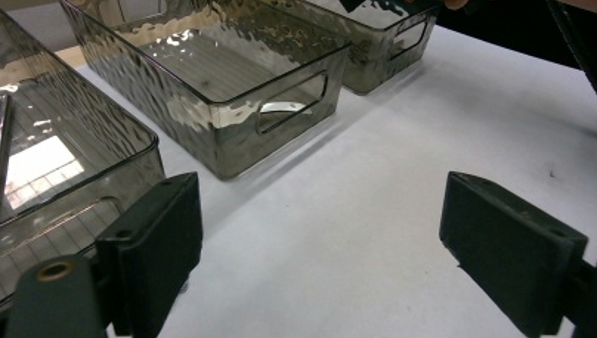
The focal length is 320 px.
Less than 82 centimeters from the camera: is that where the point at <198, 83> is? (yes/no)
Answer: Yes.
delta depth the point at <591, 164> vs the point at <352, 288>?
Answer: ~10.7 centimeters.
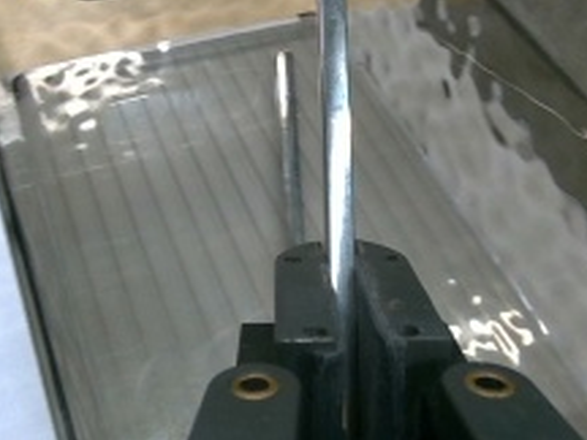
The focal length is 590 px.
Less than 12 centimeters from the camera: is that where the point at <452, 370> is? (yes/no)
Answer: Yes.
delta depth the point at <52, 63> vs the point at <188, 207>?
Answer: ~3.5 centimeters.
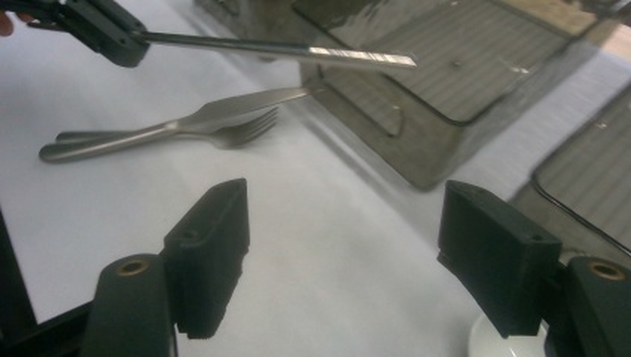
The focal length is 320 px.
Less than 20 centimeters from the camera: is that where the point at <276, 30> is? (yes/no)
Answer: No.
delta depth the point at <97, 95> vs the point at <600, 158>?
Answer: ~5.1 centimeters.
